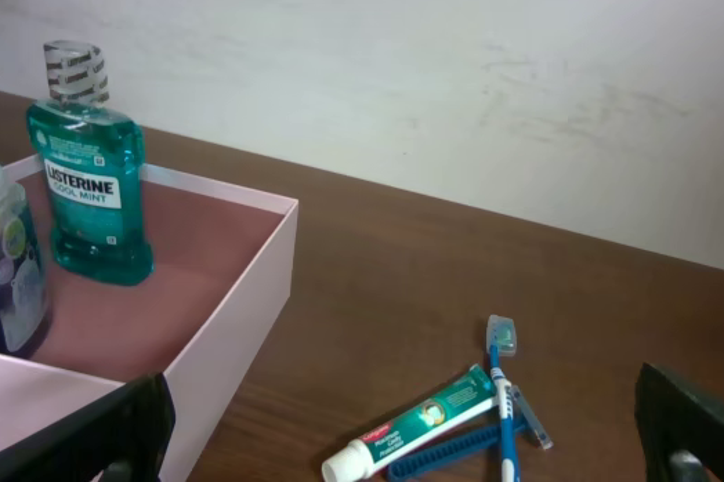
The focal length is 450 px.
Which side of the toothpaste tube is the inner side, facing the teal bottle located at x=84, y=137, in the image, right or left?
left
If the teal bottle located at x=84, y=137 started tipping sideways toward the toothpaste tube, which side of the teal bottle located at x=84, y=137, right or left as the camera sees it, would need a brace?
right
